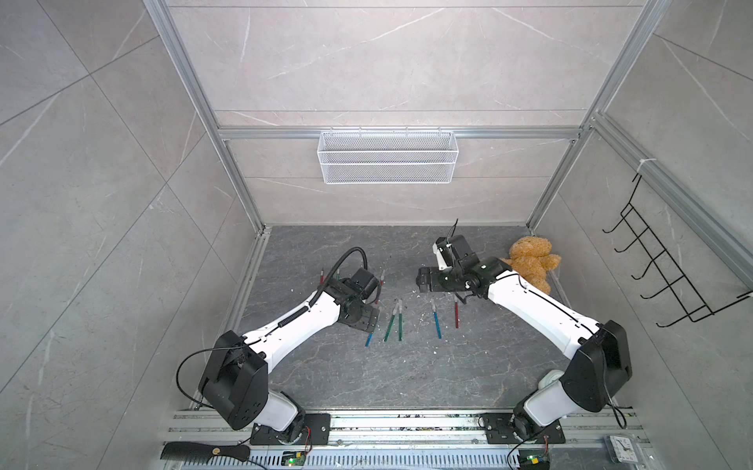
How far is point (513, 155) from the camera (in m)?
1.024
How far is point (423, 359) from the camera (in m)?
0.871
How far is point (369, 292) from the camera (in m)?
0.690
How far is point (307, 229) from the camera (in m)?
1.223
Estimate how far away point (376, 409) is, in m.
0.801
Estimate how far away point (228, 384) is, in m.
0.447
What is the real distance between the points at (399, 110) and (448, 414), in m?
0.905
